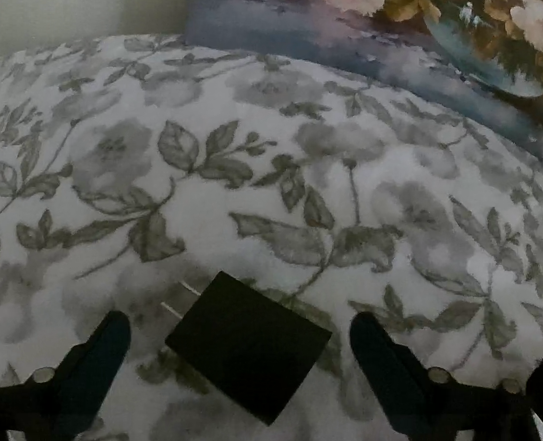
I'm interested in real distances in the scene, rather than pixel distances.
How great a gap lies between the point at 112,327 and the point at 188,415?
5.3cm

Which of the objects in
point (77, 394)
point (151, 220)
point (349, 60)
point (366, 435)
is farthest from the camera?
point (349, 60)

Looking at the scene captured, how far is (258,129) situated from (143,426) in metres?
0.185

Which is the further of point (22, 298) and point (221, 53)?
point (221, 53)

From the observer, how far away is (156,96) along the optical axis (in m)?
0.206

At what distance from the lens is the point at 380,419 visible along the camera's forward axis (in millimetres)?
108

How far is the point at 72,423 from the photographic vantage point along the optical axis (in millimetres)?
52

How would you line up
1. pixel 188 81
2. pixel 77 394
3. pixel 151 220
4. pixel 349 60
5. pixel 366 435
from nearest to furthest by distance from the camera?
pixel 77 394 < pixel 366 435 < pixel 151 220 < pixel 188 81 < pixel 349 60

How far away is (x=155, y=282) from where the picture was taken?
4.96 inches

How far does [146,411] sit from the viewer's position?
100 mm

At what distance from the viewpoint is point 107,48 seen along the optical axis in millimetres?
256

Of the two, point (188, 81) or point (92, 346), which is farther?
point (188, 81)

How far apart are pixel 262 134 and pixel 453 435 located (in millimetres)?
187

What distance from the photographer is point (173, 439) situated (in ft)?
0.313

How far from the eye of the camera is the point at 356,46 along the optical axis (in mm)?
233

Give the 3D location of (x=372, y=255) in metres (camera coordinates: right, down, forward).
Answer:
(0.054, 0.018, 0.149)

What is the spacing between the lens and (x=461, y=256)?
15.7cm

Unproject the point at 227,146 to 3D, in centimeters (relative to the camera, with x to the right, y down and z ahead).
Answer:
(-2.7, -4.7, 18.2)

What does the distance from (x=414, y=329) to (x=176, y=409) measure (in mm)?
120

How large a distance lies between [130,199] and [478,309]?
21.6cm

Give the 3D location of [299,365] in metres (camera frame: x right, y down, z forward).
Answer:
(0.011, 0.051, 0.095)

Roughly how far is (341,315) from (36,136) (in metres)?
0.257

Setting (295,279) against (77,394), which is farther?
(295,279)
